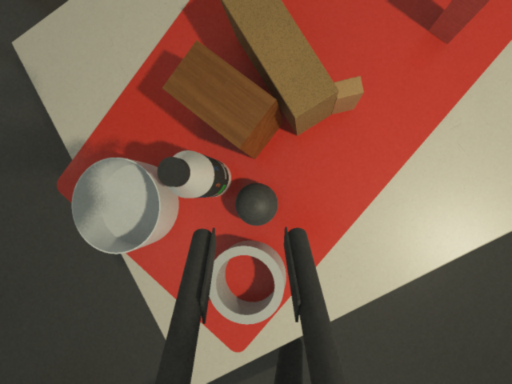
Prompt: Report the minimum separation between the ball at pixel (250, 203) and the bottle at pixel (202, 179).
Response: Approximately 2.2 centimetres.

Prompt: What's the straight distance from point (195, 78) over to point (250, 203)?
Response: Approximately 15.7 centimetres.

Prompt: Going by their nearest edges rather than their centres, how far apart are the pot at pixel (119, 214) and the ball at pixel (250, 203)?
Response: Approximately 9.0 centimetres.

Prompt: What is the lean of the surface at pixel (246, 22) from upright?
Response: Approximately 90 deg.

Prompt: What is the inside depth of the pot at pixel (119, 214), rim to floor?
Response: Approximately 5.6 centimetres.

